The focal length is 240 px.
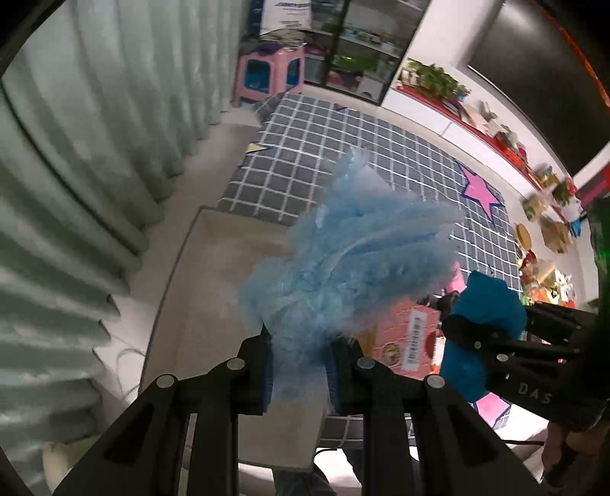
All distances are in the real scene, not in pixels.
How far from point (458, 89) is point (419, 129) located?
1.784 feet

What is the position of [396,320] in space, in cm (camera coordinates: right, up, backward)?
(9.4, -5.9, -20.8)

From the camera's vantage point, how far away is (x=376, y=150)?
0.50 metres

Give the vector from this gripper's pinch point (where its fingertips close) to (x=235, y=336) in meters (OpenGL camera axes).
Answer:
(-0.091, -0.073, -0.179)

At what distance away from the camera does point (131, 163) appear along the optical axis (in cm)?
60.5

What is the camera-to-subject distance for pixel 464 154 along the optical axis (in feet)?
4.90

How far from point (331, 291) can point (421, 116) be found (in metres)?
1.92

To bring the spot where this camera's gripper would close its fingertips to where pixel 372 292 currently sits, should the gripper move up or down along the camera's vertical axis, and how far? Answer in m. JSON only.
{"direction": "up", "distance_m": 0.022}

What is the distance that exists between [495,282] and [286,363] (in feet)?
0.44

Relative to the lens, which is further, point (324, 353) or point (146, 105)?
point (146, 105)

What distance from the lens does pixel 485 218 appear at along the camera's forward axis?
19.92 inches

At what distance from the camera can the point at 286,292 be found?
0.298 feet

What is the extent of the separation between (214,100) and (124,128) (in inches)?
26.43

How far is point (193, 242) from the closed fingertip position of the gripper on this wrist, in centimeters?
20.5

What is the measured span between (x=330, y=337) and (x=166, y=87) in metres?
0.99

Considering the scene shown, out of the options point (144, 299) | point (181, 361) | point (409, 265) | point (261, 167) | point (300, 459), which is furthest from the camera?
point (144, 299)

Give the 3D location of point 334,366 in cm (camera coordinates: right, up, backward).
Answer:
(1.3, -3.9, -7.8)

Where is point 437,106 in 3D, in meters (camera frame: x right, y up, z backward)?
(1.016, 1.131, -1.222)

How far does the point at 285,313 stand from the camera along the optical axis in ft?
0.29

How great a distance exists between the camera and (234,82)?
1.10 metres

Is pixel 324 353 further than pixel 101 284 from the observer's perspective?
No

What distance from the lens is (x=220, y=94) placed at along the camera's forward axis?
3.426 feet

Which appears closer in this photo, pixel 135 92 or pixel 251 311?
pixel 251 311

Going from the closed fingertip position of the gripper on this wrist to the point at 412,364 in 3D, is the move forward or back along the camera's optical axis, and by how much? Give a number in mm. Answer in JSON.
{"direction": "forward", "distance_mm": 63}

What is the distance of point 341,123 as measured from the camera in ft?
1.67

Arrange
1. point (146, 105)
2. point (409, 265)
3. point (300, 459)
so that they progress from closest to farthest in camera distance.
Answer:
point (409, 265)
point (300, 459)
point (146, 105)

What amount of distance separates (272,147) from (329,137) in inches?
5.48
